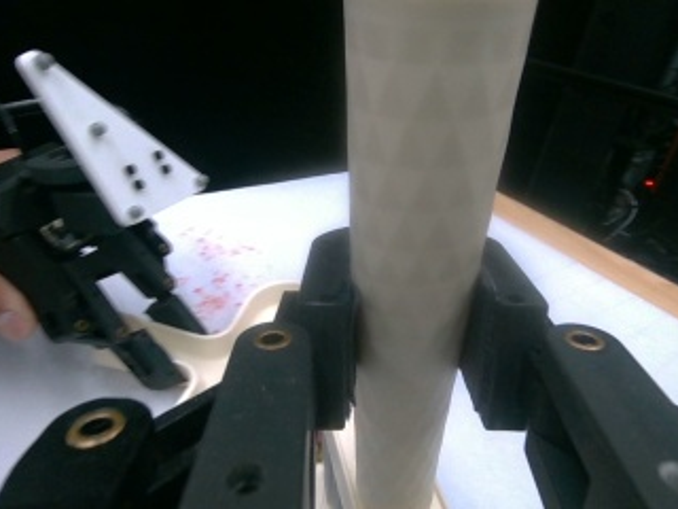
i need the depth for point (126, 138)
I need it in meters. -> The depth is 0.204 m.
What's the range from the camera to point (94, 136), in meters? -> Looks like 0.190 m.
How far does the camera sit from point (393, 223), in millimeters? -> Somewhere near 72 mm.
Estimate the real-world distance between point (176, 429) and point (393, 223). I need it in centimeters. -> About 4.4 cm apart.
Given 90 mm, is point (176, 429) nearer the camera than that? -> yes
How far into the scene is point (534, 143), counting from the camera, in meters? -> 1.316 m or so.
